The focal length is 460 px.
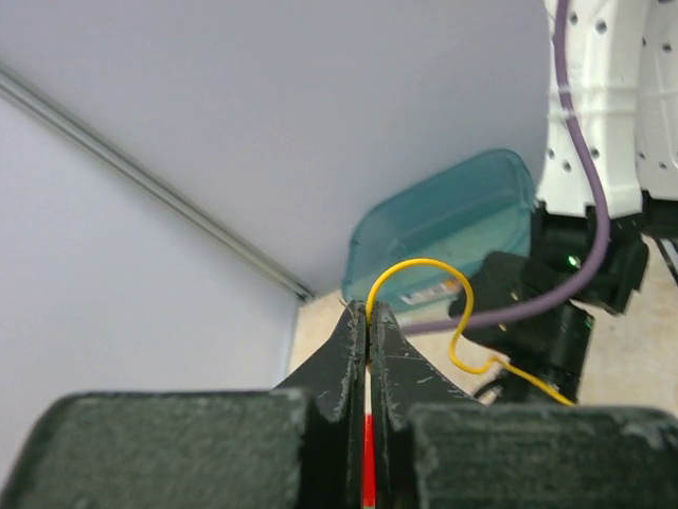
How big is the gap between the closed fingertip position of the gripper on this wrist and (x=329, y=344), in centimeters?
4.4

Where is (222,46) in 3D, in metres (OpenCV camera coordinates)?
(-0.177, -0.319, 0.712)

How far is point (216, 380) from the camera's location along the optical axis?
868 mm

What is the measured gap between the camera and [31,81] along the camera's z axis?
2.603 ft

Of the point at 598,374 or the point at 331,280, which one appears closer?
the point at 598,374

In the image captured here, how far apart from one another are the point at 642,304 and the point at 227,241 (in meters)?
0.78

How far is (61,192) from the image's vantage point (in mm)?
792

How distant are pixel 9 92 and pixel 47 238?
26.0 centimetres

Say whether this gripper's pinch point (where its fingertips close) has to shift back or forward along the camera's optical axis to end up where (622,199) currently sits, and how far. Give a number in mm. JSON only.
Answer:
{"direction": "forward", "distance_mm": 172}

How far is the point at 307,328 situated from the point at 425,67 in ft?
1.90

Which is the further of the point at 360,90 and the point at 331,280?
the point at 331,280

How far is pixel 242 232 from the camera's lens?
1010 mm

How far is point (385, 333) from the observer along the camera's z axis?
4.42 inches

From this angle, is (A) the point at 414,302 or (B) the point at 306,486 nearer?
(B) the point at 306,486

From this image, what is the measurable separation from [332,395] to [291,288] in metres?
1.04

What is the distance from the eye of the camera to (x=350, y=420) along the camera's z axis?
2.38 inches

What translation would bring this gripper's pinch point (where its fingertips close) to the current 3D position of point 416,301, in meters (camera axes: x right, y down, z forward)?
(0.123, 0.061, 0.621)

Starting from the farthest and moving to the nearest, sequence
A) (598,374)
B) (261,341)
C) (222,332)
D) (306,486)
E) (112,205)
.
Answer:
1. (261,341)
2. (222,332)
3. (112,205)
4. (598,374)
5. (306,486)

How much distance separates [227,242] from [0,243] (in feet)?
1.32

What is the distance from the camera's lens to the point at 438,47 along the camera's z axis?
675mm

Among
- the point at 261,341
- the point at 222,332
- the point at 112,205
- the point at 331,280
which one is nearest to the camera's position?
the point at 112,205

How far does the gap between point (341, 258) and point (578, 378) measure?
737mm

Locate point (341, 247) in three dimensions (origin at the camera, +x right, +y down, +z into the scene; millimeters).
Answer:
(8, -15, 1015)

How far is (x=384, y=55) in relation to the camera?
0.69 meters

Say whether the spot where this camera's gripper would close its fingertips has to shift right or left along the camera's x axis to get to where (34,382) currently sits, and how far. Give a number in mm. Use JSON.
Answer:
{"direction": "left", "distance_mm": 427}

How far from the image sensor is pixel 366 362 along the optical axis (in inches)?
3.80

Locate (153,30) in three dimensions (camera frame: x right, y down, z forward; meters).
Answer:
(-0.280, -0.339, 0.706)
